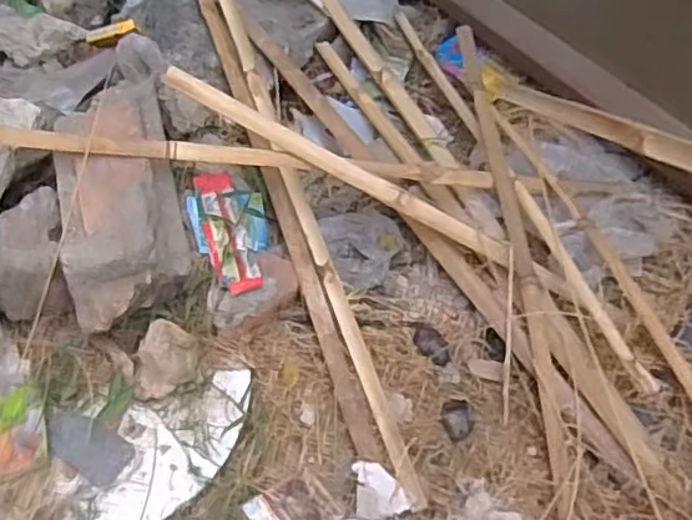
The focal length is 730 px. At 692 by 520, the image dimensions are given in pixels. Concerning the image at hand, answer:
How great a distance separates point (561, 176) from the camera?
3.489 feet

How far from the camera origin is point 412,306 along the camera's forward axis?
0.97 metres

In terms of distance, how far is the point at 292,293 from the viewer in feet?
3.08

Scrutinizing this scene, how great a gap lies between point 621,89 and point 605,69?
3.6 cm

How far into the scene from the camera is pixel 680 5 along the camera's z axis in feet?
3.15

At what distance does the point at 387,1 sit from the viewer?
50.02 inches

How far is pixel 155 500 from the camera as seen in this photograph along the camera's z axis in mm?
802

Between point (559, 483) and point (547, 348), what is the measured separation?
0.15 metres

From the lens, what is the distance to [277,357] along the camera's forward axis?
91.6 centimetres

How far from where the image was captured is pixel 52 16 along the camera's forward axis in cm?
107.9

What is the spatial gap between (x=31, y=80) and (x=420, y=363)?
0.70 metres

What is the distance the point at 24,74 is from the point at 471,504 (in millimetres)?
871

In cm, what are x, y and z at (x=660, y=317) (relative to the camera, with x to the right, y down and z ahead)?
(37.7, 6.8, 98.1)

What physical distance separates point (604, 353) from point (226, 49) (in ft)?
2.19

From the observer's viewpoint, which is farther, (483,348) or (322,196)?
(322,196)

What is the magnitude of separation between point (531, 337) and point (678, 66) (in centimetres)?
39.8

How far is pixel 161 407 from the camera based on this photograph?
859mm

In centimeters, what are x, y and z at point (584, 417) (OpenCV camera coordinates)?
(26.1, 17.7, 89.4)

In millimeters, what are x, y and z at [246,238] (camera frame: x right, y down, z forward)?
(-141, -30, 978)

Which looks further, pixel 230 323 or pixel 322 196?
pixel 322 196
